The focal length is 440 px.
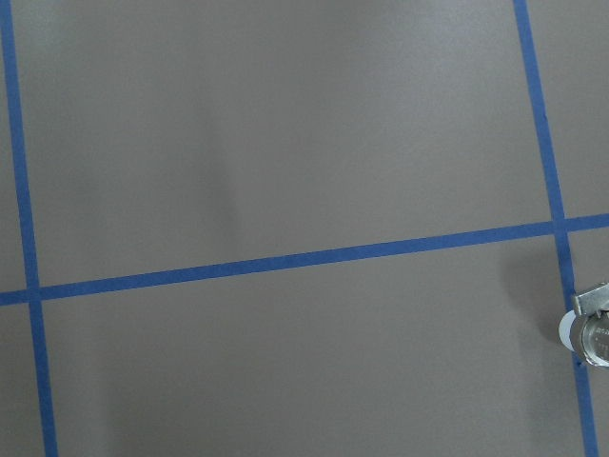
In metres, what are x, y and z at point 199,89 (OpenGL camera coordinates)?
(-0.081, 0.108, -0.340)

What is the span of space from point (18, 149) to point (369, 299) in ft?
0.962

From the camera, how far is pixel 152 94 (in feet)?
1.115

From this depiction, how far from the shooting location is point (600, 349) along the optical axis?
28.2 centimetres

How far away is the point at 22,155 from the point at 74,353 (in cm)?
15.7

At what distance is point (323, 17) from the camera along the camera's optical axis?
1.116 ft

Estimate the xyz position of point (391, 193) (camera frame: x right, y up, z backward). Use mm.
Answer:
(66, 28, -335)

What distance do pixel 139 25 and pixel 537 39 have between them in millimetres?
306

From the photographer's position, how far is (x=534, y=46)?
1.104 feet

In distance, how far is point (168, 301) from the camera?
334mm

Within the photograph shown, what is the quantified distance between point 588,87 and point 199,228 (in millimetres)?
315

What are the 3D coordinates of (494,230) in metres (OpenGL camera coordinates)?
(0.143, 0.000, -0.333)

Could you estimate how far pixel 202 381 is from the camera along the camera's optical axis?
1.089 feet

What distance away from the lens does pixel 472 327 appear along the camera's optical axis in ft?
1.085

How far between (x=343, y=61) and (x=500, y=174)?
0.147m

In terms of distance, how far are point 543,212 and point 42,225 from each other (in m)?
0.381

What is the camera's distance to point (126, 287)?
0.335 m

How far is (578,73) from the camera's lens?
0.335 meters
